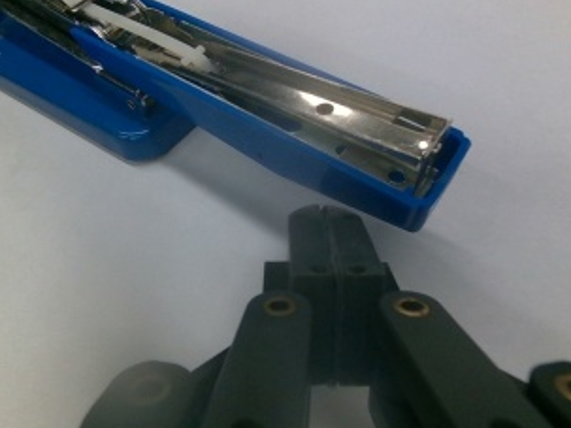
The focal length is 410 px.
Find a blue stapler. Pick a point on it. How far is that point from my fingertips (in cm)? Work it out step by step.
Where the fingertips would meet: at (318, 238), depth ≈ 11.2 cm
Blue stapler: at (134, 72), depth ≈ 11.5 cm
Ahead = object depth − fingertip depth = 11.5 − 11.2 = 0.3 cm
Right of the fingertips ≈ -5.1 cm
Down from the fingertips ≈ -4.6 cm
Straight-line distance = √(ahead² + right² + down²) = √(0.3² + (-5.1)² + (-4.6)²) = 6.9 cm
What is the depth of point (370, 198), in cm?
9.1
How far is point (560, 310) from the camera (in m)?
0.11
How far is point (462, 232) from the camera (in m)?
0.12
